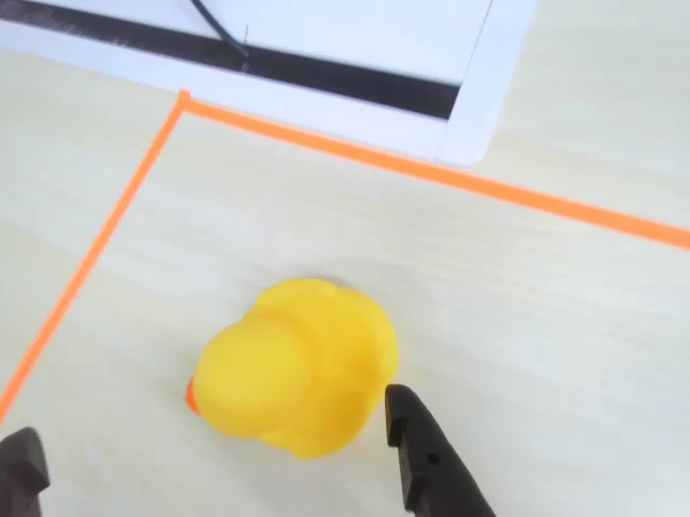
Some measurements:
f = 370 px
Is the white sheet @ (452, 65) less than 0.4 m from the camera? yes
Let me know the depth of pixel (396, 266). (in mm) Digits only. 187
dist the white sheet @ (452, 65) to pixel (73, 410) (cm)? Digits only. 28.2
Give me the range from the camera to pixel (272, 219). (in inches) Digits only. 8.5
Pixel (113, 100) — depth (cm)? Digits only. 27.8
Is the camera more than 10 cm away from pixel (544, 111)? yes
